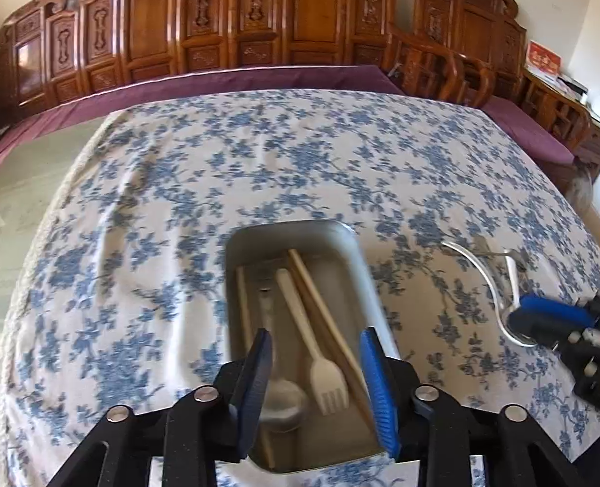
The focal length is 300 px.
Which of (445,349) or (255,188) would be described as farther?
(255,188)

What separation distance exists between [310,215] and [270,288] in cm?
11.5

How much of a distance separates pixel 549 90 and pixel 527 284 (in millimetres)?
1385

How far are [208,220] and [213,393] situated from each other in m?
0.293

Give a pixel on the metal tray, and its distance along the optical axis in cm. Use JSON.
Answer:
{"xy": [357, 252], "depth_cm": 27.0}

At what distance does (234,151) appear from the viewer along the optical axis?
44.9 cm

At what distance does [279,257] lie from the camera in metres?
0.312

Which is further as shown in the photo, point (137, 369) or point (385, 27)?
point (385, 27)

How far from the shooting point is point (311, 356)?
0.251 metres

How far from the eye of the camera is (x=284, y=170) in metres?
0.422

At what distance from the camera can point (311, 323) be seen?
27.0cm

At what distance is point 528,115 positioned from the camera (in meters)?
1.137

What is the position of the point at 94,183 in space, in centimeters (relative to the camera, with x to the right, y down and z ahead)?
(-33.4, -10.2, 40.2)

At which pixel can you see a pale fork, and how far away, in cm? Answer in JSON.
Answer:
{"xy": [326, 382], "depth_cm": 21.5}

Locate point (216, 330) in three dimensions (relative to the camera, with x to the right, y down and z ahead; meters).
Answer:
(-0.078, 0.079, 0.264)

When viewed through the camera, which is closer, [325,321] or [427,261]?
[325,321]

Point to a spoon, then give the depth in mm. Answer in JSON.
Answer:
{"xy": [281, 401], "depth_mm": 209}

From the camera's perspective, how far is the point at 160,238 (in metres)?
0.332

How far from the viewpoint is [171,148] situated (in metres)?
0.459

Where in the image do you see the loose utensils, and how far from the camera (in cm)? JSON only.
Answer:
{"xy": [514, 283], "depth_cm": 29.7}

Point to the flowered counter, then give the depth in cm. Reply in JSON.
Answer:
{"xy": [171, 202], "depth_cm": 37.2}

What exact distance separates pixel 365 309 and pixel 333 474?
152mm
